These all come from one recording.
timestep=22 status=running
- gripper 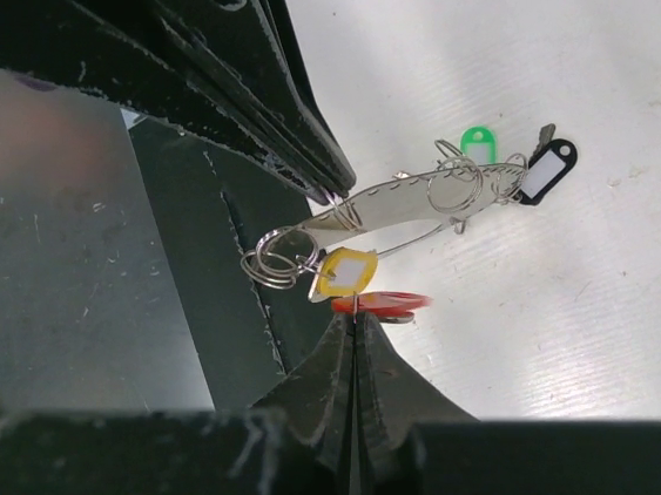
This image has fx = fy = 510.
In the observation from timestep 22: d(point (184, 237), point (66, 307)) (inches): 5
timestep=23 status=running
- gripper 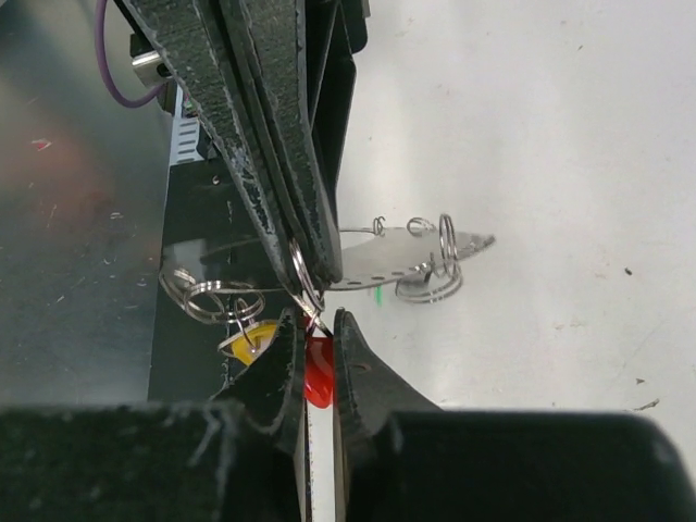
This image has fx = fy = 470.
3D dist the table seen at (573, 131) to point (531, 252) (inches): 5
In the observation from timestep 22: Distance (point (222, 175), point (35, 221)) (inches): 8
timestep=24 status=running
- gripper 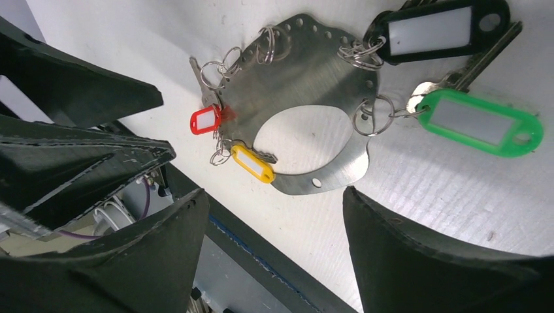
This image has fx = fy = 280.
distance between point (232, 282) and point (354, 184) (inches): 16
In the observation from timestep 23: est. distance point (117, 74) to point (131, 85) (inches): 1
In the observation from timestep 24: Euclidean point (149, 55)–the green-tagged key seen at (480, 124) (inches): 12
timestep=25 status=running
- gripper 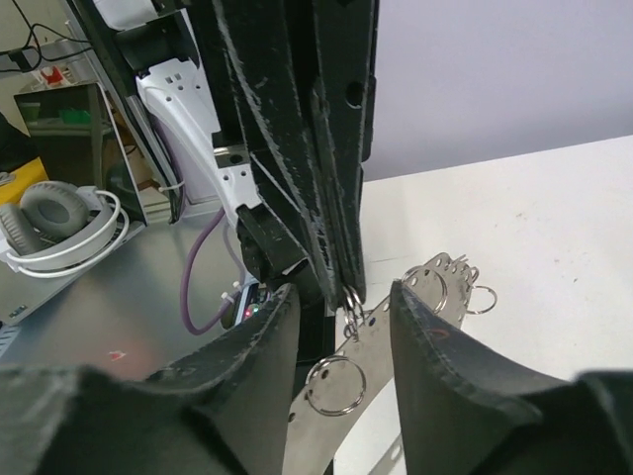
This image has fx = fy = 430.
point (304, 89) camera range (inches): 6
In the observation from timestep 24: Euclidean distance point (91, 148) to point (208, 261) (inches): 18
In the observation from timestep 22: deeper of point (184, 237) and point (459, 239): point (184, 237)
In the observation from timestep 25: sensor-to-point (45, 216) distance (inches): 30
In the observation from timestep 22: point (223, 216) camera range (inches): 16
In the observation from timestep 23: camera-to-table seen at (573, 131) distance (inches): 16
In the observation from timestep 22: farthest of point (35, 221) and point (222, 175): point (35, 221)
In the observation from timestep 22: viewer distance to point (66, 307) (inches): 18
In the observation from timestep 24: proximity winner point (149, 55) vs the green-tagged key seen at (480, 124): green-tagged key seen at (480, 124)
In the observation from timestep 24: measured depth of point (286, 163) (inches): 9
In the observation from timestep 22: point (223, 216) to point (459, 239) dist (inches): 7
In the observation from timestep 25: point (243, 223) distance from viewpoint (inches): 18
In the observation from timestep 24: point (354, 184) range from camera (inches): 8
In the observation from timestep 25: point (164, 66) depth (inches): 18
